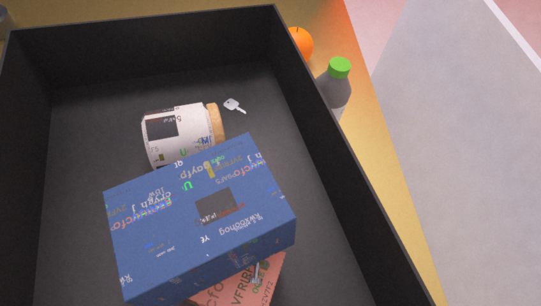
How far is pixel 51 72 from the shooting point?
0.498 meters

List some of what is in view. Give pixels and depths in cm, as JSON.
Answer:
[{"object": "jar", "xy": [180, 132], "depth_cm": 39.5}, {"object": "box", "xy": [196, 223], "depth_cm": 25.7}, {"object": "key", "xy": [233, 106], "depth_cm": 53.4}]

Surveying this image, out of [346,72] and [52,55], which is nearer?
[346,72]

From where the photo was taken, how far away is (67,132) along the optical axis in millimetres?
480

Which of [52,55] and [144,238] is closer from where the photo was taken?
[144,238]

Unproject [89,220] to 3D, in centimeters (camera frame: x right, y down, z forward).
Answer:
(-24.4, 9.1, 40.6)

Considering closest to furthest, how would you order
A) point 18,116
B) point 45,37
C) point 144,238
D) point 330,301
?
point 144,238
point 330,301
point 18,116
point 45,37

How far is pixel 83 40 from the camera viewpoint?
46.9cm

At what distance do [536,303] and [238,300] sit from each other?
0.503 metres

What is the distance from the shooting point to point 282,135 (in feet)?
1.676

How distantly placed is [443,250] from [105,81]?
0.807 m

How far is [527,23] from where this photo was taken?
202.6 cm

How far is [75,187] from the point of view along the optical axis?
1.412 feet

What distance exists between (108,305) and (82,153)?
231 millimetres

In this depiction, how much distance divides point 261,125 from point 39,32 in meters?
0.356

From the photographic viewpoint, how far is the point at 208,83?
56.4 cm

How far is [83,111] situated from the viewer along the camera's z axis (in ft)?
1.655

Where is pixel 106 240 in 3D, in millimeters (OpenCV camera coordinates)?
(-214, 115, 393)
